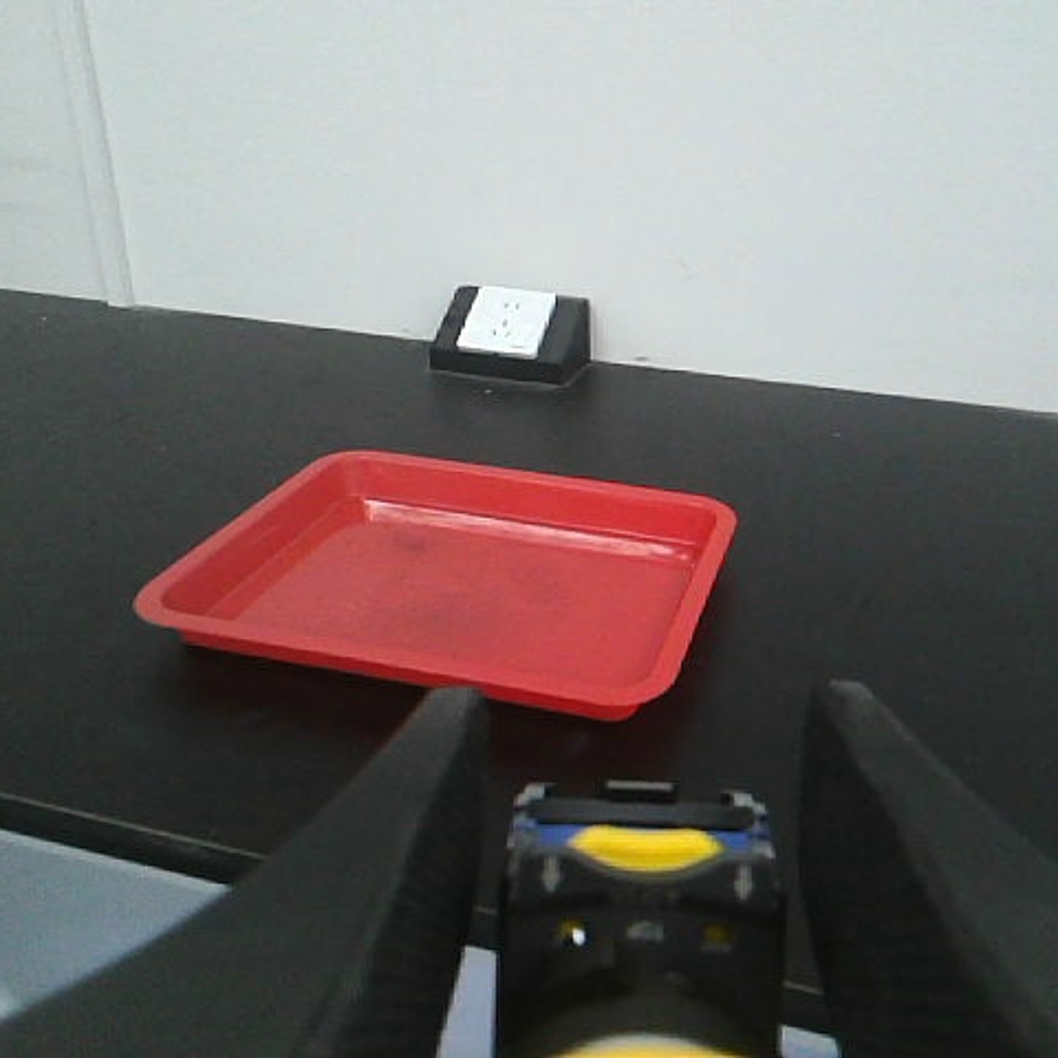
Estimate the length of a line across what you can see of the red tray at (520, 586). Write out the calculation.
True size ≈ 32.8 cm
Edges: (209, 539), (697, 614)
Apparent size = √((697 − 209)² + (614 − 539)²) = 494 px
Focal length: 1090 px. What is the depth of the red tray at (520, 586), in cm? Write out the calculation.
Distance = focal length × true size / apparent size = 1090 × 32.8 / 494 = 72.4 cm
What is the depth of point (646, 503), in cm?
80.6
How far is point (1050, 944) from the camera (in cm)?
7.1
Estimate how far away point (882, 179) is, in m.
1.03
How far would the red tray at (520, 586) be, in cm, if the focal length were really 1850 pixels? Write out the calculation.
Distance = focal length × true size / apparent size = 1850 × 32.8 / 494 = 122.8 cm
